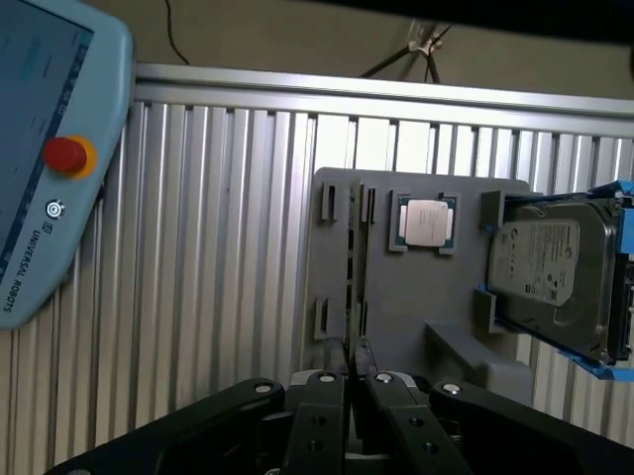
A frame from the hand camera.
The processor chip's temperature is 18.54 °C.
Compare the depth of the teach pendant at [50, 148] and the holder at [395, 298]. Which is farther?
holder
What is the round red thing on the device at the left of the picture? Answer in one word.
button
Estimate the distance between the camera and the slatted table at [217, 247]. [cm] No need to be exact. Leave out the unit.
38
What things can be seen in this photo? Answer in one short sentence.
A teach pendant, a processor chip, a hard drive, a grey fixture plate, a ridged metal table and a black gripper are in view.
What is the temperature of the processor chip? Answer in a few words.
18.54 °C
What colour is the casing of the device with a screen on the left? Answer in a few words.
light blue
